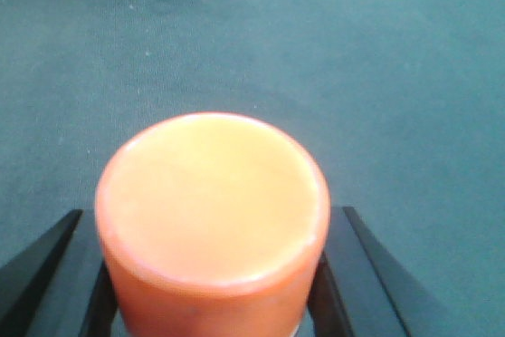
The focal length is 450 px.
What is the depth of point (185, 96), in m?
0.580
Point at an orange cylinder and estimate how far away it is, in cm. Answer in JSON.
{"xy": [212, 202], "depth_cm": 8.9}
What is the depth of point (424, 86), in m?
0.611
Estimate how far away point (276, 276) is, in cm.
7.8
